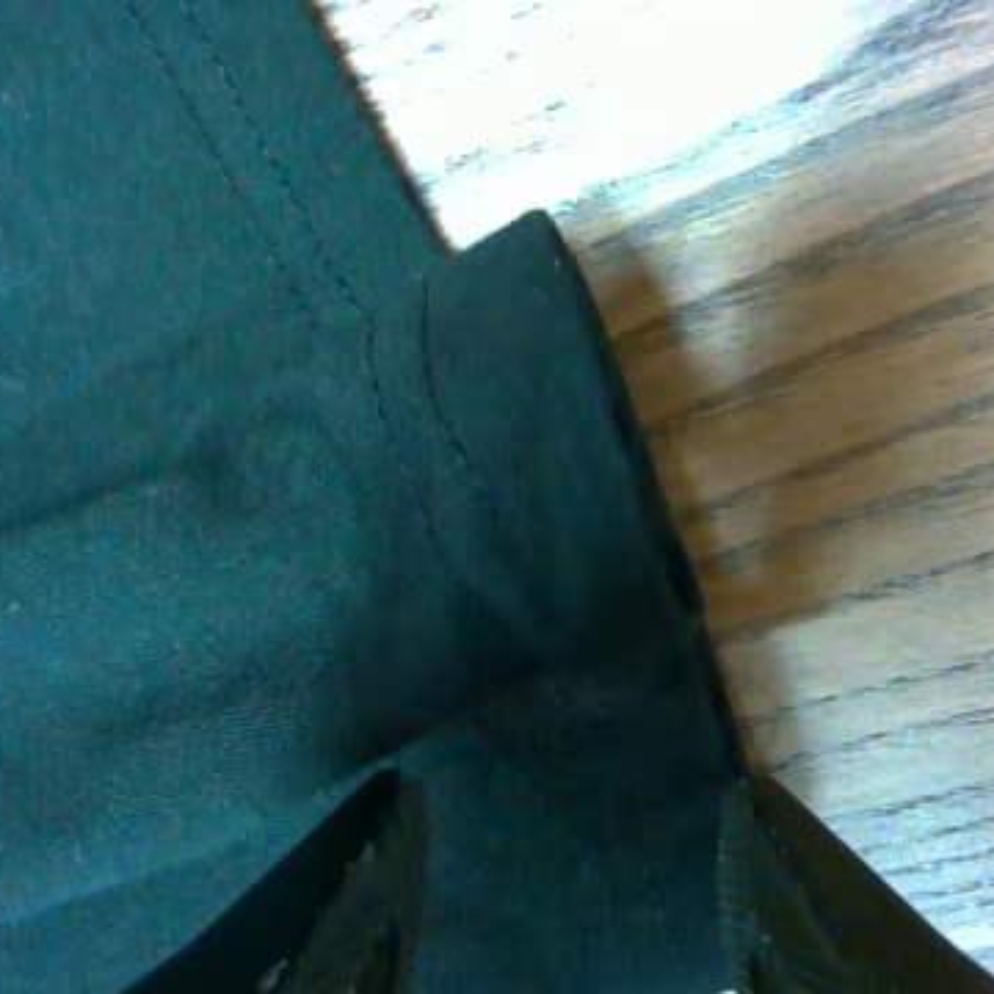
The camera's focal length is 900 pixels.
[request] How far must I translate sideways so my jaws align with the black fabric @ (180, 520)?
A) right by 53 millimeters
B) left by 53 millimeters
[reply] B
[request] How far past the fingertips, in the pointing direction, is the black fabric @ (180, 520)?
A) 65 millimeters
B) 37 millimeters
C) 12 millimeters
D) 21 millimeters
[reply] B
